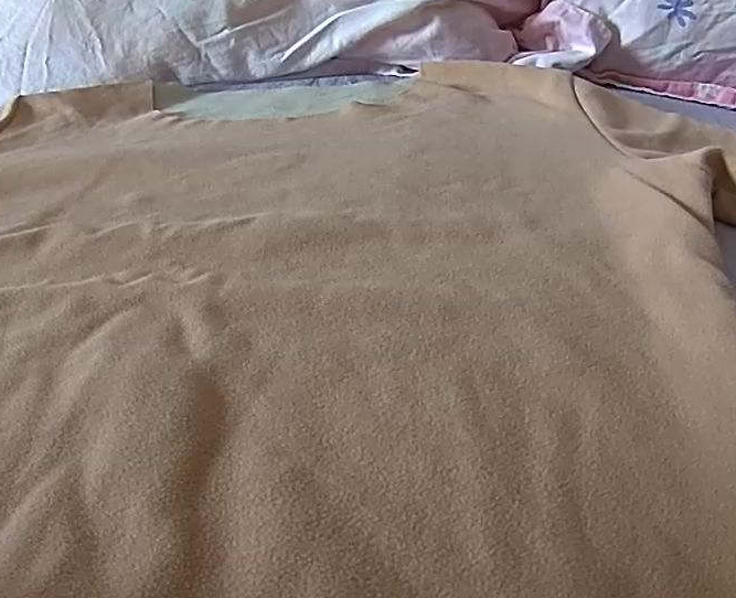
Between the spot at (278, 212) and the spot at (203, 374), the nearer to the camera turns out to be the spot at (203, 374).
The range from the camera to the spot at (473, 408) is 16.1cm.
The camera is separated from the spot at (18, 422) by 16.5cm.
